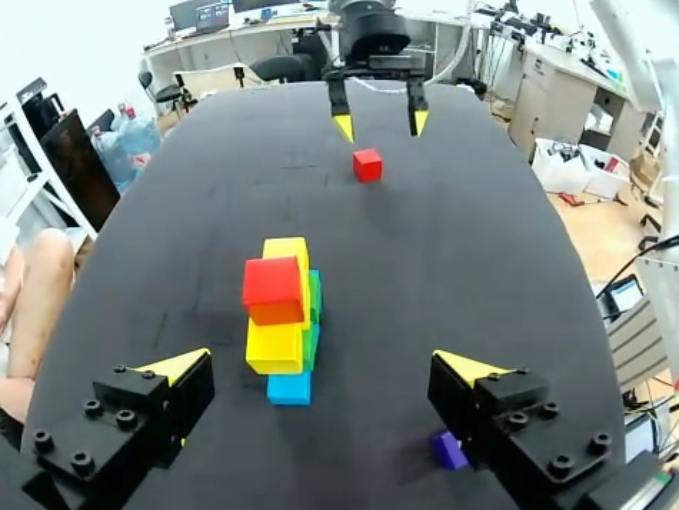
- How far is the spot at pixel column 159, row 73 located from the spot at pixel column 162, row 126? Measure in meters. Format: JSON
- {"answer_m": 0.59}
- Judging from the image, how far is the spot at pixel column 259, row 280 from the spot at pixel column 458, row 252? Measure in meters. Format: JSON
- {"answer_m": 0.24}
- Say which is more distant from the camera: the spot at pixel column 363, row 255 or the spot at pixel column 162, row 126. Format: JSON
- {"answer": "spot at pixel column 162, row 126"}
